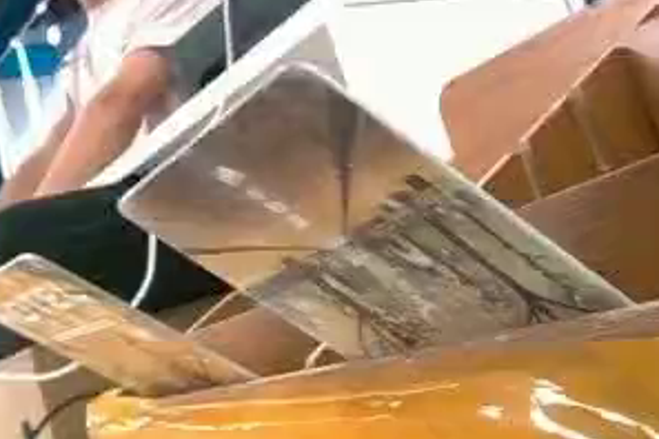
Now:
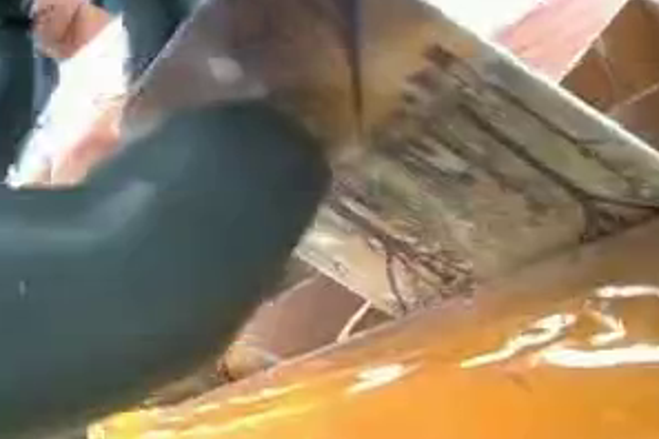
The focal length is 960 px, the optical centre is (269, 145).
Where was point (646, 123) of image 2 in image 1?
[579, 211]
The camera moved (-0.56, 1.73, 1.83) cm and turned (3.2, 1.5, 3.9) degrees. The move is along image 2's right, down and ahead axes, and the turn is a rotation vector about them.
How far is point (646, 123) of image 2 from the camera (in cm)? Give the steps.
In image 1: (579, 211)
Lens distortion: small
With the camera's turn undone = (579, 211) rotated by (-3.2, -1.5, -3.9) degrees = (558, 244)
Parallax in y = 244 - 123 = 121 px
Pixels from centre = 244 - 145 = 99 px
Depth = (focal length × move down - pixels from centre × move ahead) / parallax = (960 × 1.73 - 99 × 1.83) / 121 = (1660.8 - 181.17) / 121 = 1479.63 / 121 = 12.2 cm
